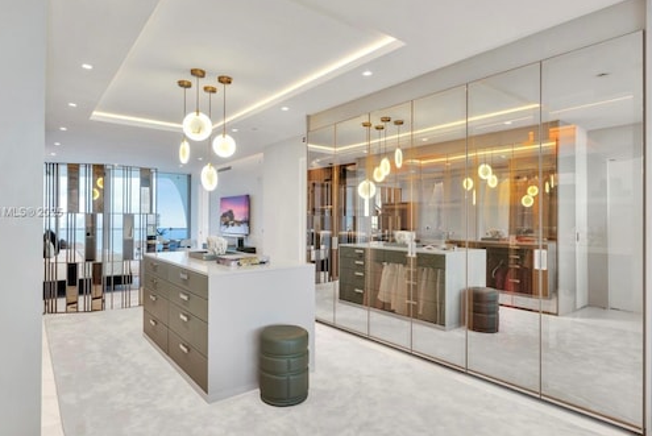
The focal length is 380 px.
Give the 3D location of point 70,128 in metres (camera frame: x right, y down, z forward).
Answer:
(-4.20, -1.47, 6.08)

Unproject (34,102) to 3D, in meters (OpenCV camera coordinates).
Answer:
(-1.10, -0.44, 1.39)

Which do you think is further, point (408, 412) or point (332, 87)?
point (332, 87)

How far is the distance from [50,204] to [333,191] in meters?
4.76

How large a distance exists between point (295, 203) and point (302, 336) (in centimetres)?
382

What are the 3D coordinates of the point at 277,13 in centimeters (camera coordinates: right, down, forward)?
(-39, -162, 296)

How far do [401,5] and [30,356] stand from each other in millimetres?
2895

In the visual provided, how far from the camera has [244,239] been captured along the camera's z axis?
449 inches

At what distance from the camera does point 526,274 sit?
11.1ft

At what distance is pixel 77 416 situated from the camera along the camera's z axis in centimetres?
267

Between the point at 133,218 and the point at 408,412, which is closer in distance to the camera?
the point at 408,412

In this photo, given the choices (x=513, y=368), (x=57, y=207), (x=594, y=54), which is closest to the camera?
(x=594, y=54)

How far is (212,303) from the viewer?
115 inches

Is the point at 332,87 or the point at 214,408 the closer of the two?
the point at 214,408

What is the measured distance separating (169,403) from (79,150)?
7.51 meters

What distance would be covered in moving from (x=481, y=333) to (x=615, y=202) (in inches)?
63.3

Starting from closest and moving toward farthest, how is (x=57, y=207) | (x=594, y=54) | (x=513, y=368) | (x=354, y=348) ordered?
(x=594, y=54), (x=513, y=368), (x=354, y=348), (x=57, y=207)

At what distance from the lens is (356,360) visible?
388 cm

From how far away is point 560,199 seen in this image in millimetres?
3068

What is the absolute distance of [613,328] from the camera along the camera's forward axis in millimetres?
2786

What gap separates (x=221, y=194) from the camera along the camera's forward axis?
12619 mm

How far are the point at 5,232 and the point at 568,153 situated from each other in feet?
11.7

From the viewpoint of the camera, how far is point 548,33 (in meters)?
3.02
